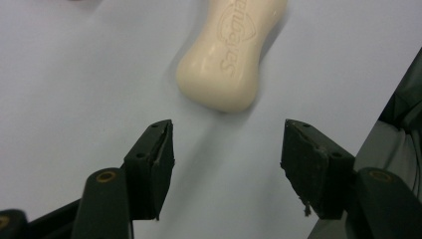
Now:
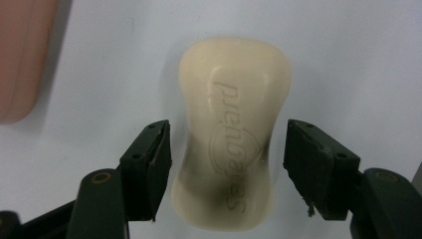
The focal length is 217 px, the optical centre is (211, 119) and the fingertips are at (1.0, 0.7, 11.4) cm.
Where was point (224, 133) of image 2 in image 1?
[232, 13]
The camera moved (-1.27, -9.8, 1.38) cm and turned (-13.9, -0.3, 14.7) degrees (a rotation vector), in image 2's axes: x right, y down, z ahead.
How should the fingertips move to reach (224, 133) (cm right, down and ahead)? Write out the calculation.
Match in image 1: (232, 13)
Lens distortion: small
Without the rotation = (232, 13) rotated by (13.9, 0.3, -14.7) degrees = (197, -65)
Disparity in y = -65 - 133 = -198 px
Pixels from centre = -65 - 119 = -184 px
Depth = (focal length × move down - pixels from centre × move ahead) / disparity = (217 × (-9.8) - (-184) × 1.38) / (-198) = (-2126.6 - (-253.92)) / (-198) = -1872.68 / (-198) = 9.5 cm
Right of the camera = (x - centre x) × depth / focal length = (224 - 211) × 9.5 / 217 = 0.6 cm
Down from the camera = (y - centre y) × depth / focal length = (133 - 119) × 9.5 / 217 = 0.6 cm
Offset = (right, down, depth) - fingertips = (0.6, 0.6, 9.5) - (1.0, 0.7, 11.4) = (-0.4, -0.1, -1.9) cm
Between the fingers? yes
